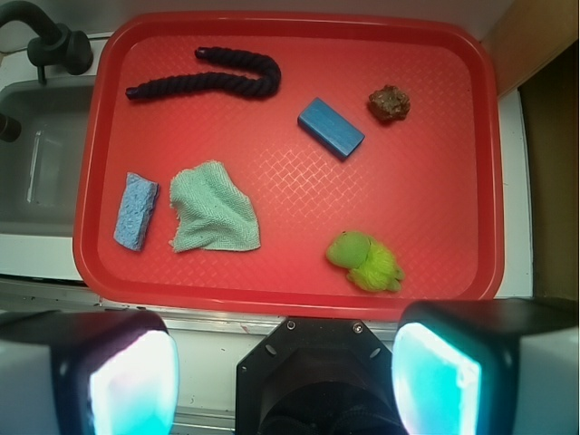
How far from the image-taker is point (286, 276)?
0.30 m

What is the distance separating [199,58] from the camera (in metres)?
0.32

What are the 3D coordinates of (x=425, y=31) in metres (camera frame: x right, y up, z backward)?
(0.161, 0.205, -0.304)

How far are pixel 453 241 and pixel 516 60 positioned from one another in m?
0.19

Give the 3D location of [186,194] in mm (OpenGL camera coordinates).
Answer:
(-85, 26, -283)

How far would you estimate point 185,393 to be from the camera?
29.7 cm

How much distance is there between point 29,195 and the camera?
332mm

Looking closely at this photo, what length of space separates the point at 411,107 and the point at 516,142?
0.12m

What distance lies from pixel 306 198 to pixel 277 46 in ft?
0.56

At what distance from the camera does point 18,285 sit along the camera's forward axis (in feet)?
1.06

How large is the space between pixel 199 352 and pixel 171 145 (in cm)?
21.7

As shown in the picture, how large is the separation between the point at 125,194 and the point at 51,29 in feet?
0.65

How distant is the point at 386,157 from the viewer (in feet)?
1.00

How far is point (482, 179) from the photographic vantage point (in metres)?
0.30

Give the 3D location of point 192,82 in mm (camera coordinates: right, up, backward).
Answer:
(-88, 147, -311)

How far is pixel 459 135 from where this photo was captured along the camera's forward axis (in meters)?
0.31

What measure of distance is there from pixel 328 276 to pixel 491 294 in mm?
158

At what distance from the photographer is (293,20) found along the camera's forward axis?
30.8 cm
